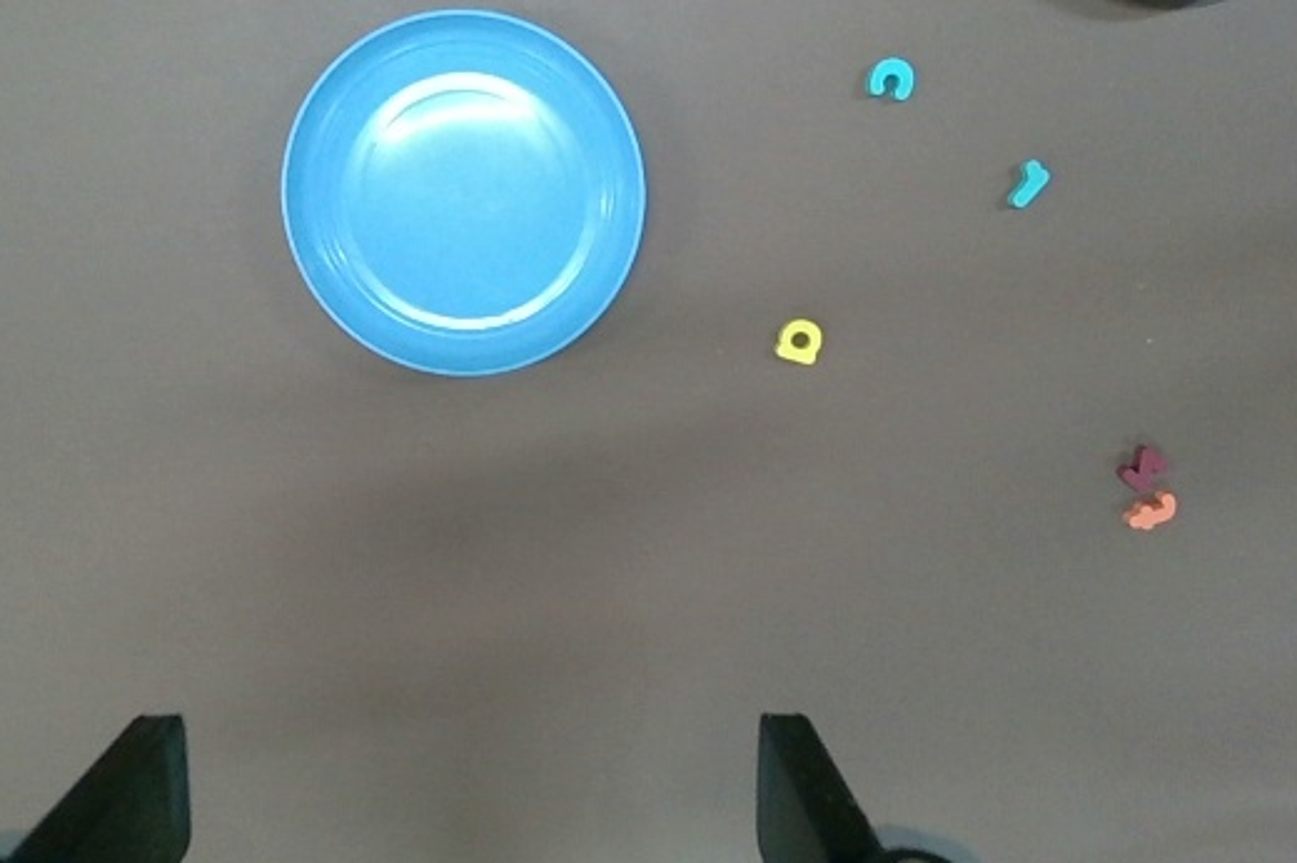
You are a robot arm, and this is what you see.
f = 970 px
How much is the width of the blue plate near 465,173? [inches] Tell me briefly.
Looks like 8 in.

